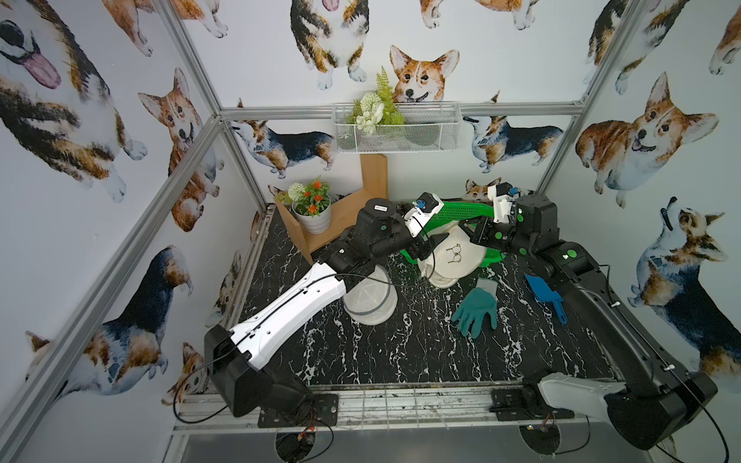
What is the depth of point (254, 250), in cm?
112.8
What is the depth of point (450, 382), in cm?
80.2
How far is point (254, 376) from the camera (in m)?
0.41
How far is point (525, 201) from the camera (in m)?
0.54
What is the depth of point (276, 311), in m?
0.45
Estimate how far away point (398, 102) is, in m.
0.94
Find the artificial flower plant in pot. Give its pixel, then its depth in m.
(311, 202), 0.942 m
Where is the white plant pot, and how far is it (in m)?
(319, 223), 0.991 m
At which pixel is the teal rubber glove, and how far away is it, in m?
(480, 301), 0.952 m
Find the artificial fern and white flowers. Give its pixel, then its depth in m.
(373, 109), 0.803 m
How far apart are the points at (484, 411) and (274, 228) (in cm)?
94.7
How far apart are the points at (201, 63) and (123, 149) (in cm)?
38.8
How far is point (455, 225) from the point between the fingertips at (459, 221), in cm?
2.0
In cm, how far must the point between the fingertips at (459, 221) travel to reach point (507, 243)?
14.6
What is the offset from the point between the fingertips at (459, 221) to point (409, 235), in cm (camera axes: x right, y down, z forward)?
-13.4, 3.3, -12.0
